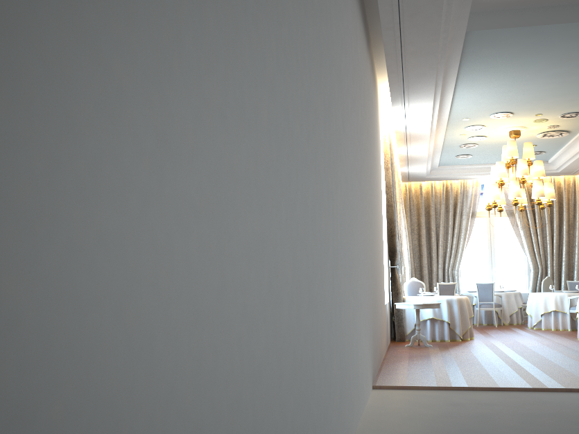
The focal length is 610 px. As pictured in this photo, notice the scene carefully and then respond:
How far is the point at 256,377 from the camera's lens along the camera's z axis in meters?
1.95

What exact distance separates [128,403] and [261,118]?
1236 millimetres

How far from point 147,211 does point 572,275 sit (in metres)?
18.0

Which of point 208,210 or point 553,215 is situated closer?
point 208,210

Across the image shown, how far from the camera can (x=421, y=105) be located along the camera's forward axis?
10.2 meters

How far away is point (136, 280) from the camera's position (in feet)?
3.73

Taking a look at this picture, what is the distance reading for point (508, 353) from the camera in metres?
9.58

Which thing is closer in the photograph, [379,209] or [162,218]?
[162,218]

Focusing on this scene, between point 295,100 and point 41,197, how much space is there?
2009 millimetres

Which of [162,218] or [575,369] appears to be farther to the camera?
[575,369]

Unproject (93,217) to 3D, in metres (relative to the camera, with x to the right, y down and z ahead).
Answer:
(-0.31, 0.00, 0.99)

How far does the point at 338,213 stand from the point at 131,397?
10.5ft

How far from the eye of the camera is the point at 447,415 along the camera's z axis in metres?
5.40

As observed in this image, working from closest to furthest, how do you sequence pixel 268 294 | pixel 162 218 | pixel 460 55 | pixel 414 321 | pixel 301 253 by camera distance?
pixel 162 218, pixel 268 294, pixel 301 253, pixel 460 55, pixel 414 321

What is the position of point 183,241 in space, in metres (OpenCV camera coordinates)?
(-0.23, 0.05, 1.37)

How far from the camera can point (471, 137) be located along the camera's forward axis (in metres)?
13.5

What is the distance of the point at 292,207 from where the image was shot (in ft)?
8.60

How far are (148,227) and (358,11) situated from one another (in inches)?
234

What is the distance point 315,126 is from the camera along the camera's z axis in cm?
331

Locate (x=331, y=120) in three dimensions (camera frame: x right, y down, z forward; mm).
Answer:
(277, -633, 4019)

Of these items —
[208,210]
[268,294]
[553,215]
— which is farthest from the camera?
[553,215]

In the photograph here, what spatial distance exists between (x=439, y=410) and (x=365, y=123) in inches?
129

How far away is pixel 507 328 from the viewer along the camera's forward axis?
1434 centimetres
